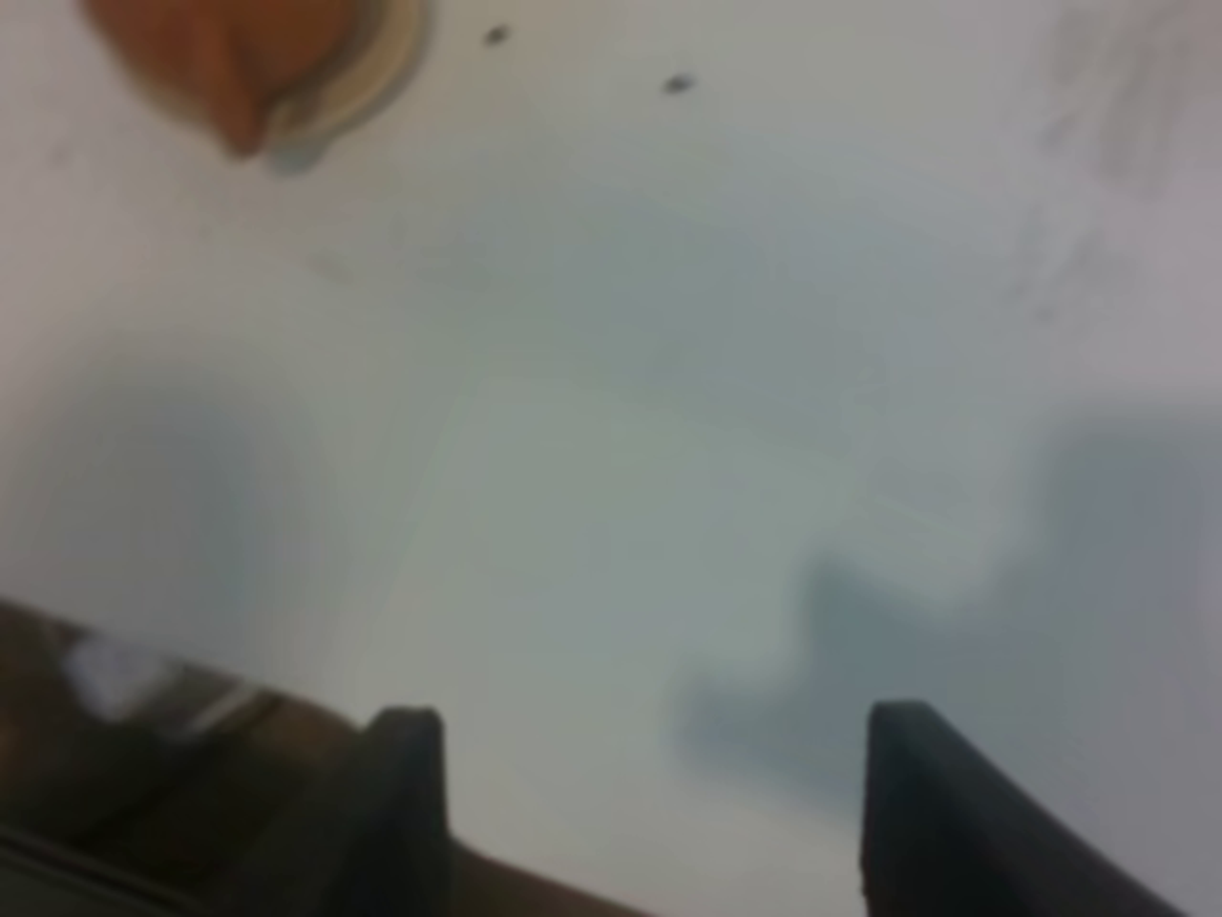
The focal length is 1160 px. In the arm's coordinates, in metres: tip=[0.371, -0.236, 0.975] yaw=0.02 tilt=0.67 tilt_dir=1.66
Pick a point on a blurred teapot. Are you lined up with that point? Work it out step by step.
Blurred teapot: pixel (230, 48)
Spot straight below the gripper: (638, 770)
Offset right in the picture ≈ -0.120 m
Offset up in the picture ≈ 0.206 m
Picture right, in the arm's axes = (cos(yaw), sin(yaw)) = (cos(0.02), sin(0.02)) = (1.000, 0.020)
Picture up, in the arm's axes = (-sin(yaw), cos(yaw)) = (-0.020, 1.000)
Move = offset right × picture right + offset up × picture up = -0.120 × (1.000, 0.020) + 0.206 × (-0.020, 1.000) = (-0.124, 0.204) m
Goal = tip + move = (0.371, -0.236) + (-0.124, 0.204) = (0.247, -0.032) m
Distance to move = √((-0.124)² + 0.204²) = 0.239 m
Lined up (within 0.02 m)? 0.239 ≥ 0.02, so no
